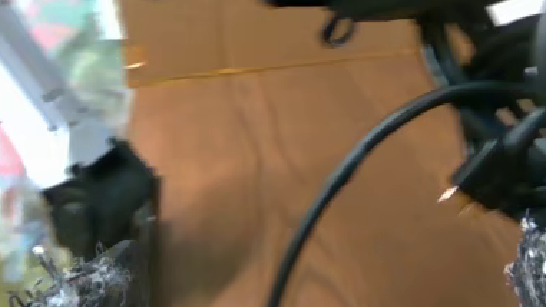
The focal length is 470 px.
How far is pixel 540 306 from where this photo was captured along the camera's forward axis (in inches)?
3.15

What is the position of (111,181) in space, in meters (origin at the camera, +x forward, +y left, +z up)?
(0.459, 0.152, -0.025)

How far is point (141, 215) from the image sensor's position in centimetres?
59.1

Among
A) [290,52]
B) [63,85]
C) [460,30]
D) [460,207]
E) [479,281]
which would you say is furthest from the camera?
[290,52]

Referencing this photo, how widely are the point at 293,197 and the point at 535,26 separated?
1.798 ft

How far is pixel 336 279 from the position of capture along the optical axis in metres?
0.524

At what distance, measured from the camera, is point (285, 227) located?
60.4cm

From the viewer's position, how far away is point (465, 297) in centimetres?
48.5

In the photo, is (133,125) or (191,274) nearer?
(191,274)

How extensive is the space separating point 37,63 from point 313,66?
0.707 metres

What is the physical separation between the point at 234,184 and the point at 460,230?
1.045ft

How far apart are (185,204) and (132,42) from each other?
46.5 centimetres

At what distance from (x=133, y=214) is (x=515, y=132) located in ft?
1.470

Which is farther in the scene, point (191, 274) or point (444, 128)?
point (444, 128)

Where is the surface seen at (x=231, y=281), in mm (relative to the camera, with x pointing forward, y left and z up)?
(537, 45, -142)

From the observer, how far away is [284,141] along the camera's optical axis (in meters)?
0.784

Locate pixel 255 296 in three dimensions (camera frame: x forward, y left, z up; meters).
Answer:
(0.515, 0.017, -0.152)

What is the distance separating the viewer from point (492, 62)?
0.453 ft

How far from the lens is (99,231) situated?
45.7 cm

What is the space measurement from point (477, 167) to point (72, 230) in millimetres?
389

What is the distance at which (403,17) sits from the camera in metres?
0.158

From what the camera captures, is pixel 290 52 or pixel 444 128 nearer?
pixel 444 128

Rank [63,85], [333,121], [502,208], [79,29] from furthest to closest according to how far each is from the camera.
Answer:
1. [79,29]
2. [333,121]
3. [63,85]
4. [502,208]
